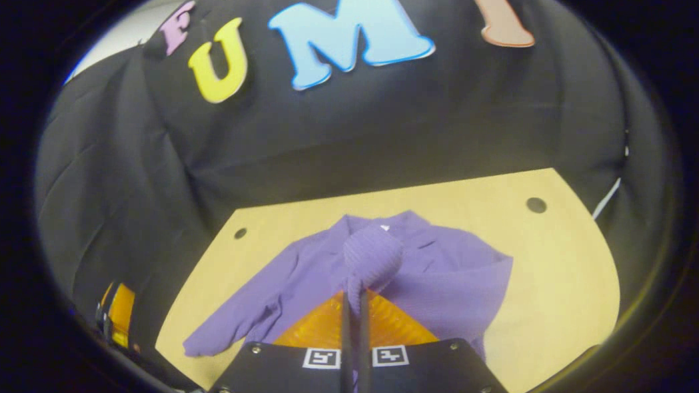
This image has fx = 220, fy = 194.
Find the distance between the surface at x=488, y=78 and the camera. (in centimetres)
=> 33.5 cm.
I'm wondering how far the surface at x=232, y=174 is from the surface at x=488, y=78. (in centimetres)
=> 86.2 cm.
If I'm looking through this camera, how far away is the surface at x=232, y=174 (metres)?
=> 0.710 m.
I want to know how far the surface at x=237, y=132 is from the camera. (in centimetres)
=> 58.6 cm.
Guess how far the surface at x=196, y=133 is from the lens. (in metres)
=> 0.623 m.
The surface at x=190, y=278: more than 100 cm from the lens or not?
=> No.
